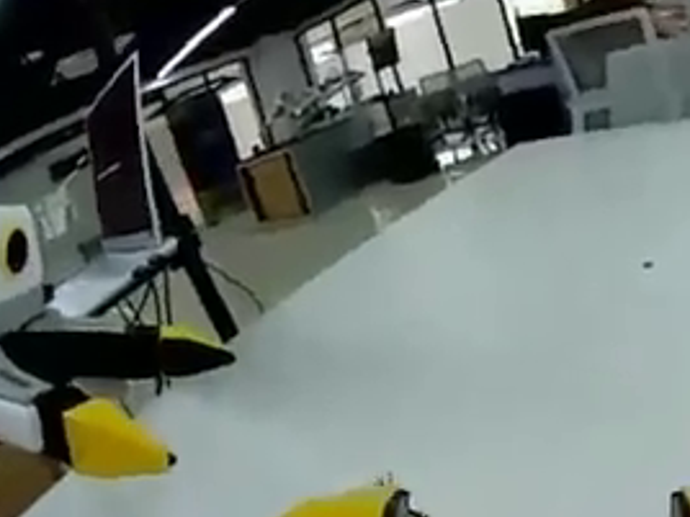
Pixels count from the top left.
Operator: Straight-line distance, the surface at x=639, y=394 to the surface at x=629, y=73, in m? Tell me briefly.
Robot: The surface at x=629, y=73 lies at a distance from the surface at x=639, y=394 of about 0.956m.
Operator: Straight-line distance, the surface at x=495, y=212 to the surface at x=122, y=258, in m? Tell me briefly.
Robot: The surface at x=122, y=258 lies at a distance from the surface at x=495, y=212 of about 0.552m.
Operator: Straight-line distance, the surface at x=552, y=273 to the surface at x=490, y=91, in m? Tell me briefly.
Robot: The surface at x=490, y=91 lies at a distance from the surface at x=552, y=273 of about 5.128m.
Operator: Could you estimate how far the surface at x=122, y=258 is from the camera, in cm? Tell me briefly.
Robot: The estimated depth of the surface at x=122, y=258 from the camera is 75.1cm.
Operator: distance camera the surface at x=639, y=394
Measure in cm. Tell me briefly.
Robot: Looking through the camera, the surface at x=639, y=394 is about 30.3cm away.
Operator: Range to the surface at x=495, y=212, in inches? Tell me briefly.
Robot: From the lens, the surface at x=495, y=212 is about 30.2in away.
